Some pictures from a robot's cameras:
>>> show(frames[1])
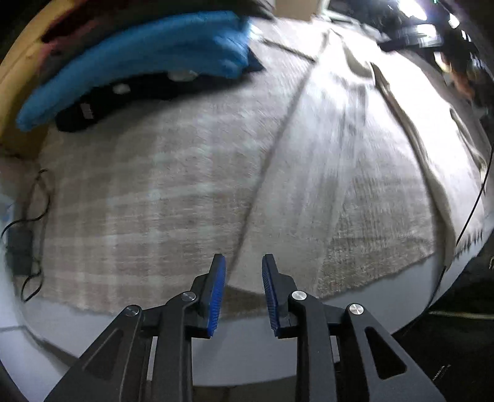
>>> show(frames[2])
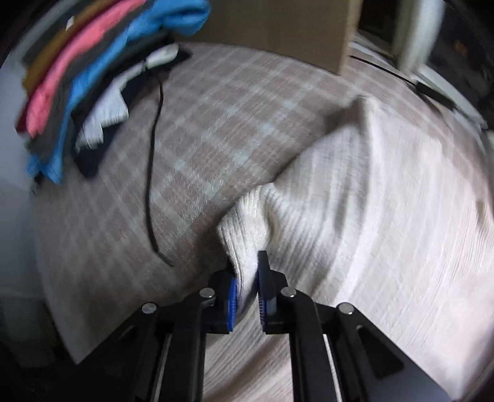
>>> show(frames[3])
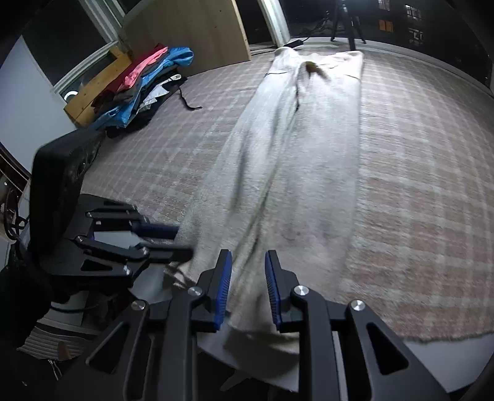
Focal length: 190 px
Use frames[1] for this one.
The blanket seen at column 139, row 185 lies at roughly 7 inches from the camera.
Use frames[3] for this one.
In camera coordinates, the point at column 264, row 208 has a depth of 6 inches.
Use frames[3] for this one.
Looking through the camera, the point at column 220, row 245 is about 6 inches away.
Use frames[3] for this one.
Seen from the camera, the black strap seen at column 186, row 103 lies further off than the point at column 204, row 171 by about 6 inches.
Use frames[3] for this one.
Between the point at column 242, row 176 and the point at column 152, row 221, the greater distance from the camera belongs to the point at column 152, row 221.
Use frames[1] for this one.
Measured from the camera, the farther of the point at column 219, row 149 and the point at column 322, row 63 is the point at column 322, row 63.
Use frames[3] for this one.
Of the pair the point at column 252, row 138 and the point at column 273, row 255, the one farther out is the point at column 252, row 138.
